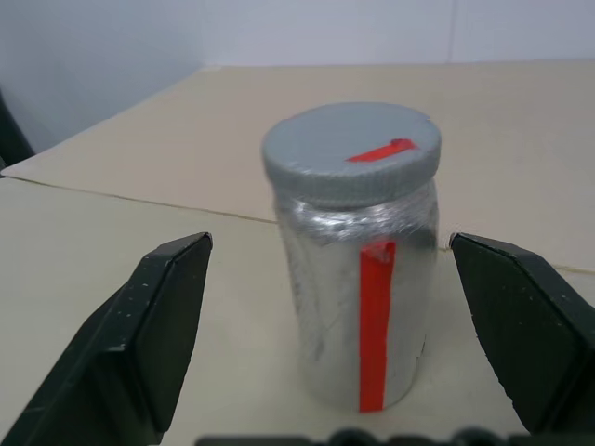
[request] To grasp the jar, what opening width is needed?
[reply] 4.4 centimeters
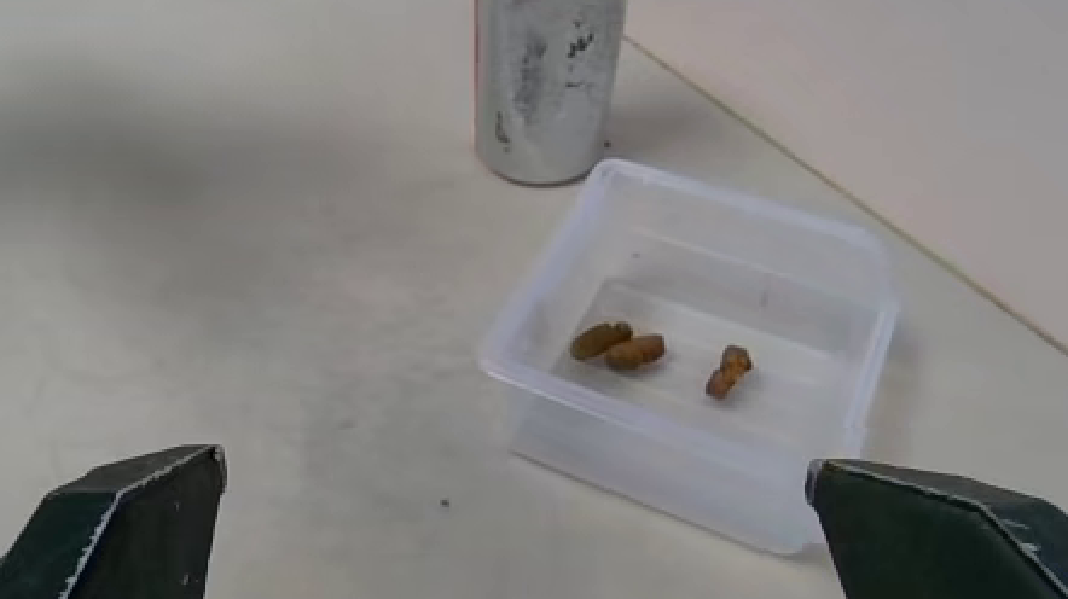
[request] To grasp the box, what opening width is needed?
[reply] 11.4 centimeters
